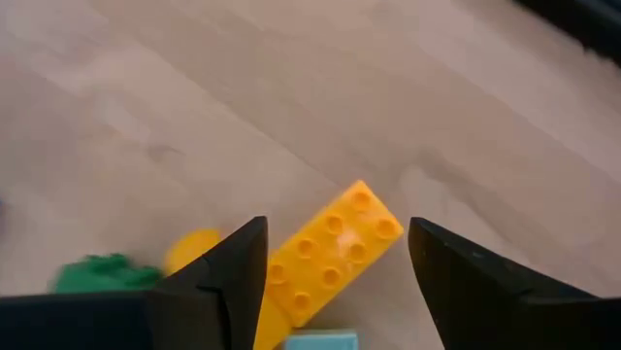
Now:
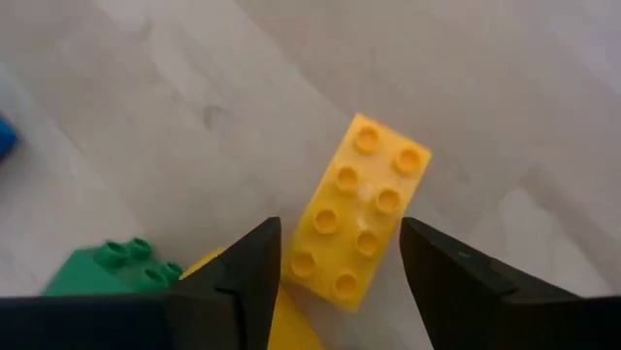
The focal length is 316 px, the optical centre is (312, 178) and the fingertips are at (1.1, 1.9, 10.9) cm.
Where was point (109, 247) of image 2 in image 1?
[92, 260]
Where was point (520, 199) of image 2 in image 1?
[416, 175]
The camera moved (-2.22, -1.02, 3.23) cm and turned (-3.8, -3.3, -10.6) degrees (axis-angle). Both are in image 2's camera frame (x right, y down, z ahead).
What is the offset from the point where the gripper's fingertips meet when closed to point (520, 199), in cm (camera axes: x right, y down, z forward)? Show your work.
Match in image 1: (416, 175)
Lens distortion: small
Without the rotation = (416, 175) rotated by (3.8, 3.3, 10.6) degrees = (437, 175)
Parallax in x = 437 - 520 = -83 px
Pixels from centre = 437 - 312 = 125 px
Depth = (focal length * move right - pixels from centre * move ahead) / parallax = (316 * (-2.22) - 125 * 3.23) / (-83) = (-701.52 - 403.75) / (-83) = -1105.27 / (-83) = 13.3 cm
Right of the camera = (x - centre x) * depth / focal length = (520 - 312) * 13.3 / 316 = 8.8 cm
Down from the camera = (y - centre y) * depth / focal length = (199 - 178) * 13.3 / 316 = 0.9 cm
From the fingertips = (right, down, depth) - fingertips = (8.8, 0.9, 13.3) - (1.1, 1.9, 10.9) = (7.7, -1.0, 2.4) cm
If I closed now, would that point be between the fingertips? no
